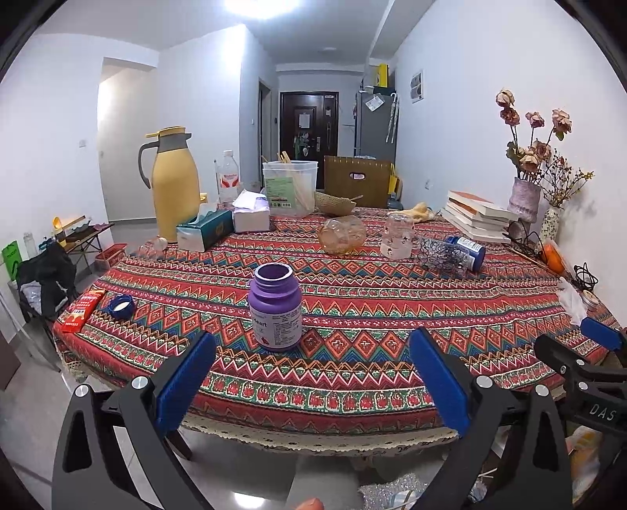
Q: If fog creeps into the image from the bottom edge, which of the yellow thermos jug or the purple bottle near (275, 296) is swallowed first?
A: The purple bottle.
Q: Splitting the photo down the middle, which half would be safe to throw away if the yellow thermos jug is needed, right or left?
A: Right.
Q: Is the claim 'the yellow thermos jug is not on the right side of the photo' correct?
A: Yes.
